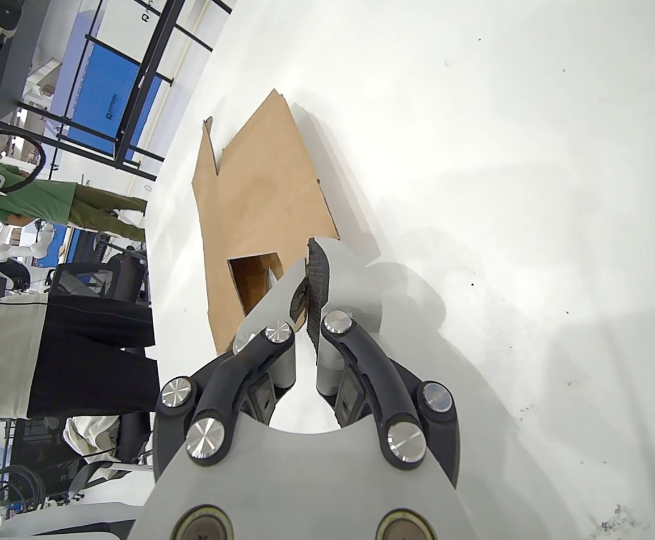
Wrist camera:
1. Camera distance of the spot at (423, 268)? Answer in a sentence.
From the lens, the spot at (423, 268) is about 115mm away.
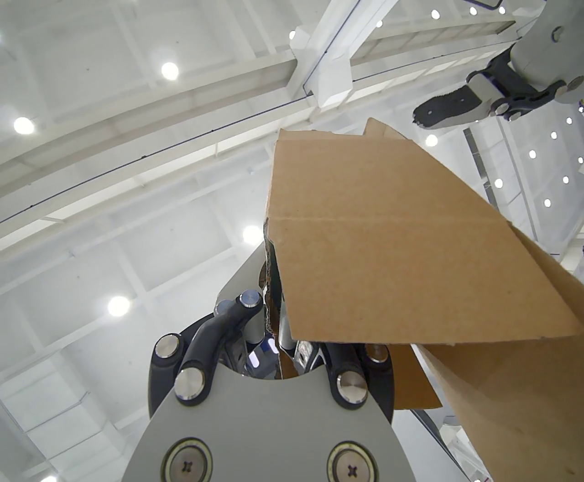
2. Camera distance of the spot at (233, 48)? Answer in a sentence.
From the lens, the spot at (233, 48) is about 3203mm away.
